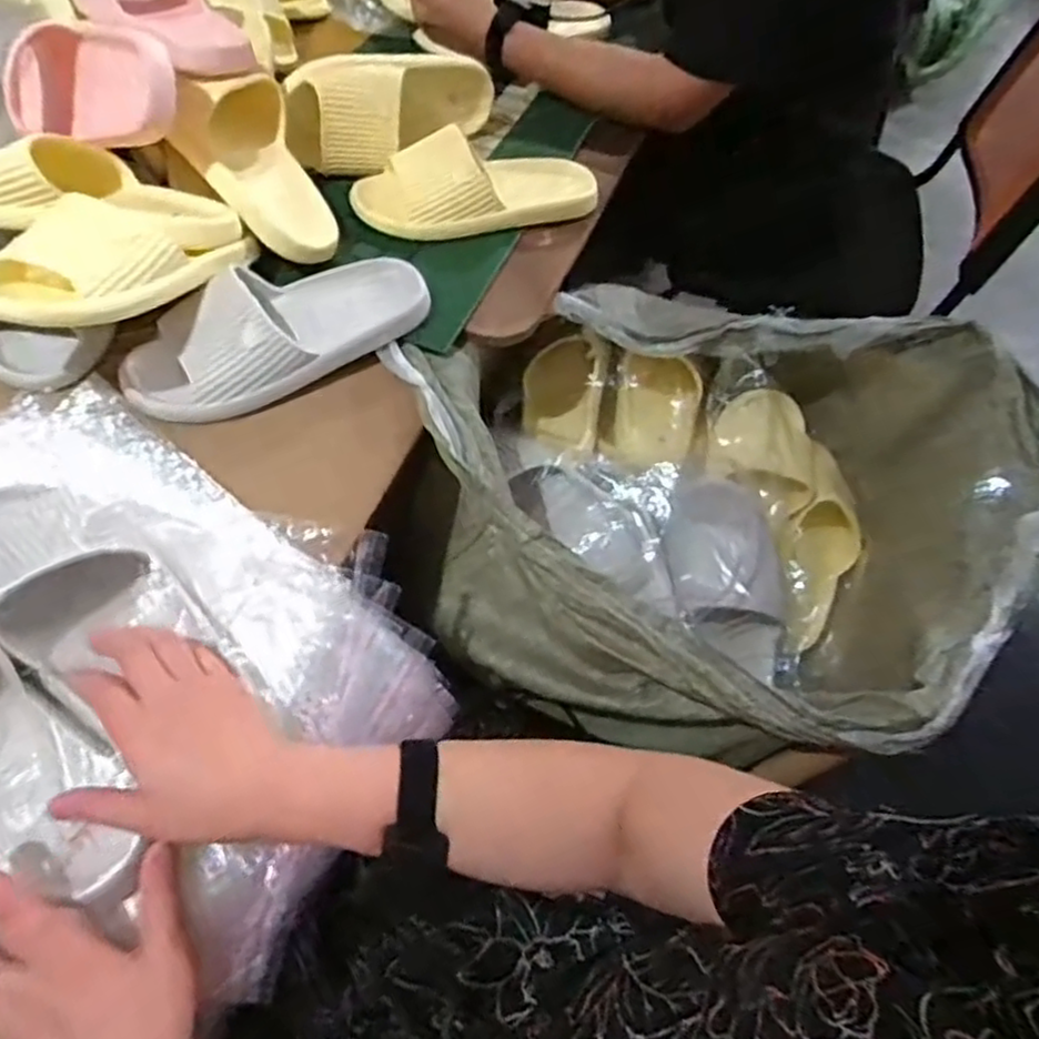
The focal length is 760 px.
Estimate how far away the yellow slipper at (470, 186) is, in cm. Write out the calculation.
Edge pixels: (351, 207), (589, 169)
True size across the view: about 25.2 cm
Size in pixels = sqrt((589 - 351)^2 + (207 - 169)^2) = 241 px
Distance from the camera = focal length * true size / size in pixels = 760 * 25.2 / 241 = 79.5 cm
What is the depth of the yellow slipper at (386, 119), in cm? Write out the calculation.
Edge pixels: (284, 107), (491, 107)
True size across the view: about 22.4 cm
Size in pixels = 491 - 284 = 207 px
Distance from the camera = focal length * true size / size in pixels = 760 * 22.4 / 207 = 82.2 cm
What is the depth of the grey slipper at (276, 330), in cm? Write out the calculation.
Edge pixels: (131, 406), (410, 263)
True size across the view: about 27.3 cm
Size in pixels = sqrt((410 - 131)^2 + (406 - 263)^2) = 314 px
Distance from the camera = focal length * true size / size in pixels = 760 * 27.3 / 314 = 66.1 cm
